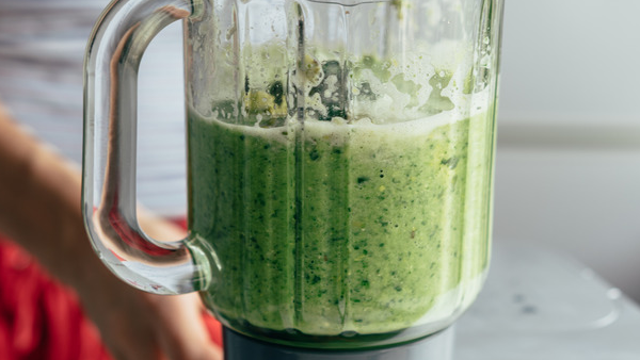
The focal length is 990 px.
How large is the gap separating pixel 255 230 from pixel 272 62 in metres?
0.07

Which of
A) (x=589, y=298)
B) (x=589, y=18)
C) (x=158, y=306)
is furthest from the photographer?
(x=589, y=18)

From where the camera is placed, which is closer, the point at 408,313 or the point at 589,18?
the point at 408,313

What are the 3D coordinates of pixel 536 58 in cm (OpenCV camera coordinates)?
(34, -19, 156)

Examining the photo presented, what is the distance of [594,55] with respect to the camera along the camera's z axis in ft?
5.08

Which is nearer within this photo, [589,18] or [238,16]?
[238,16]

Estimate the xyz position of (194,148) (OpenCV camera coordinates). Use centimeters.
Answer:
(-6, -1, 45)

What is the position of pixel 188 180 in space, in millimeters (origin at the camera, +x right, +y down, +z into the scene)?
(-63, 0, 471)

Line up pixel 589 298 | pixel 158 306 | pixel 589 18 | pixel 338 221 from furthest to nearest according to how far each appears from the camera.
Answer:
pixel 589 18, pixel 589 298, pixel 158 306, pixel 338 221

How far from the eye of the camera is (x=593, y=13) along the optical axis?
1.53 meters

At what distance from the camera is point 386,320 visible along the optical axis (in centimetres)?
44

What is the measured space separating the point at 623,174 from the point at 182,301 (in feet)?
4.05

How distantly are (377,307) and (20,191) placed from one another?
250 millimetres

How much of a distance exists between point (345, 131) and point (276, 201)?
0.14 ft

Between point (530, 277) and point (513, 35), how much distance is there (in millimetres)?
949

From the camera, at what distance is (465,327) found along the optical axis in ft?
1.92

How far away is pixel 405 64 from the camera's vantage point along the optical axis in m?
0.40

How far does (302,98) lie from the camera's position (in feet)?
1.33

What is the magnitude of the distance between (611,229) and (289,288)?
1.28m

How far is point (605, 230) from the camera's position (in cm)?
161

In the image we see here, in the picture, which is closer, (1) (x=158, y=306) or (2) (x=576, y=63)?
(1) (x=158, y=306)

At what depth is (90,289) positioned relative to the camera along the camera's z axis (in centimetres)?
54

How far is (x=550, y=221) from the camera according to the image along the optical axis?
1626mm
